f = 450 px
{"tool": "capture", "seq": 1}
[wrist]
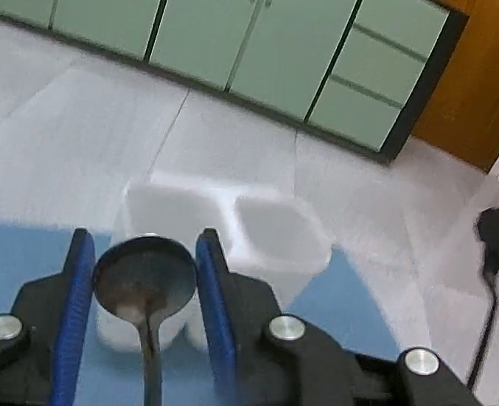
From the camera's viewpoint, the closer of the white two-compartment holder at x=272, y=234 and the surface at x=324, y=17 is the white two-compartment holder at x=272, y=234.
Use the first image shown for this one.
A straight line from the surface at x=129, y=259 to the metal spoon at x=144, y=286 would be 1.0 cm long.
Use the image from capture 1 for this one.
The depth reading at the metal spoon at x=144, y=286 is 13.0 cm.
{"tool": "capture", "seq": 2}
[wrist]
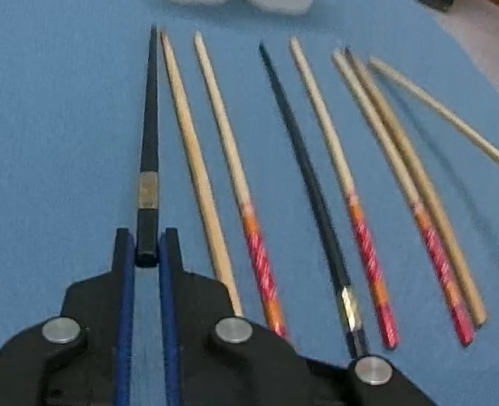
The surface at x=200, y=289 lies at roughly 9.8 cm from the camera.
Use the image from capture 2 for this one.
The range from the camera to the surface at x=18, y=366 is 6.6 cm.
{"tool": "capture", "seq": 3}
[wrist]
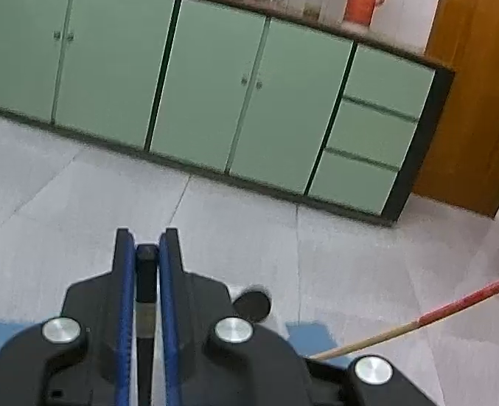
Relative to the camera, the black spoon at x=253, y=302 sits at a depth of 40.4 cm.
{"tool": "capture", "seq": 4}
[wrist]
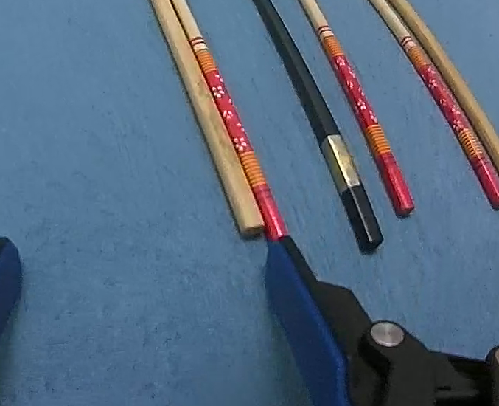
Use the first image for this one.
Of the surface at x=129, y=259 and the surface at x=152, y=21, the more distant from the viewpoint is the surface at x=152, y=21.
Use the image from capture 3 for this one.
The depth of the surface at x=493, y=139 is 245.2 cm.
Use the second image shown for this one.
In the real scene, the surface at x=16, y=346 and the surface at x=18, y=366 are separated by 0.6 cm, point to point.
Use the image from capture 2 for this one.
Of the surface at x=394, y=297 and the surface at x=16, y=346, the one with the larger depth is the surface at x=394, y=297.
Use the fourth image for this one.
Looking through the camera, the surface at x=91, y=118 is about 14.4 cm away.
